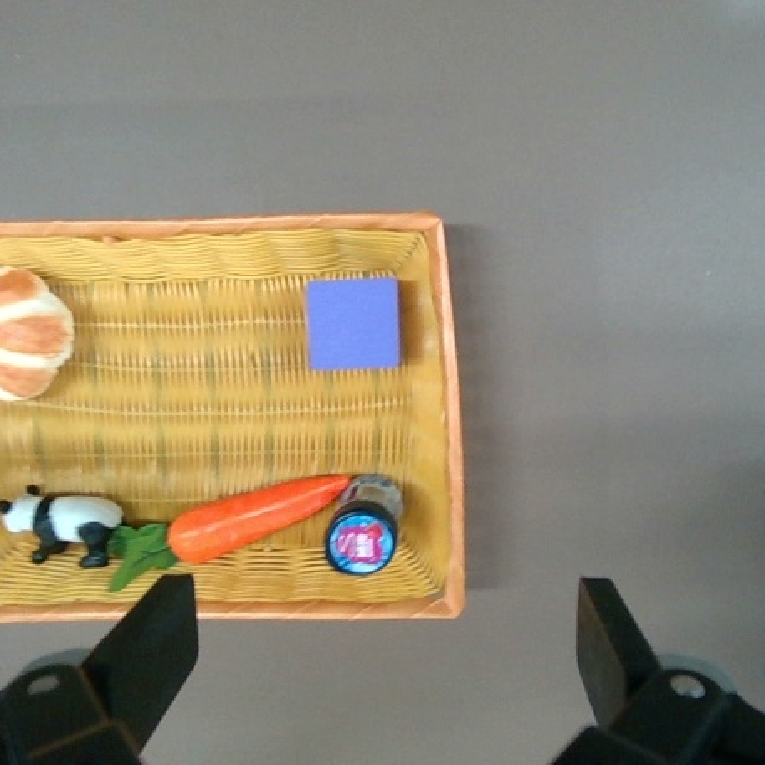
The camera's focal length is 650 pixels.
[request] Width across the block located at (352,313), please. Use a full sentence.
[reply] From the image, the width of the block located at (352,313) is estimated at 0.062 m.
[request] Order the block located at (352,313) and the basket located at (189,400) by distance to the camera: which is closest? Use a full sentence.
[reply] Comparing how far the block located at (352,313) and the basket located at (189,400) are from the camera, the nearer is the block.
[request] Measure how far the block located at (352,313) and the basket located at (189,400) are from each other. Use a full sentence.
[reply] Taking depth into account, the block located at (352,313) and the basket located at (189,400) are 0.163 m apart.
